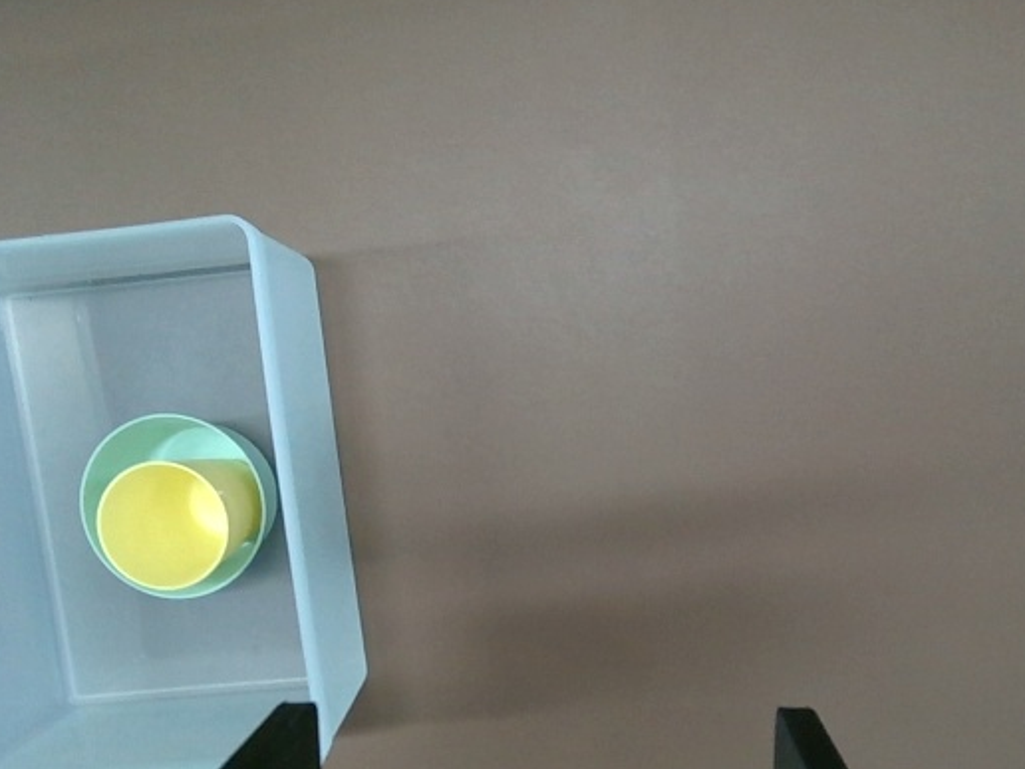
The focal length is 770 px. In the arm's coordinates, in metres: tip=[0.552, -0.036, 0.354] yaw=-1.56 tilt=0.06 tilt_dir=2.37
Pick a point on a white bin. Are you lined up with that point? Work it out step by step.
White bin: at (306, 442)
Where the gripper would land: (607, 450)
Offset right in the picture ≈ -0.179 m
Offset up in the picture ≈ 0.018 m
Picture right, in the arm's axes = (cos(yaw), sin(yaw)) = (cos(-1.56), sin(-1.56)) = (0.011, -1.000)
Picture up, in the arm's axes = (-sin(yaw), cos(yaw)) = (1.000, 0.011)
Move = offset right × picture right + offset up × picture up = -0.179 × (0.011, -1.000) + 0.018 × (1.000, 0.011) = (0.016, 0.179) m
Goal = tip + move = (0.552, -0.036) + (0.016, 0.179) = (0.568, 0.143) m
Distance to move = √(0.016² + 0.179²) = 0.180 m
Lined up (within 0.02 m)? 0.180 ≥ 0.02, so no
